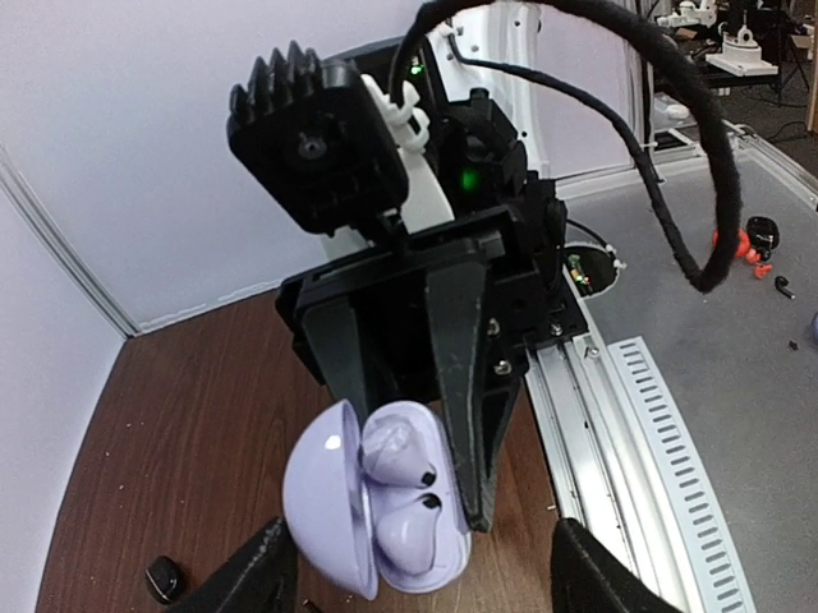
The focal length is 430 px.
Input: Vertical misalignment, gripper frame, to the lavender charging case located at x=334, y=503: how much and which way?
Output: 0.6 in up.
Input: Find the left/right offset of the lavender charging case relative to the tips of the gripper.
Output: 0.8 in to the left.
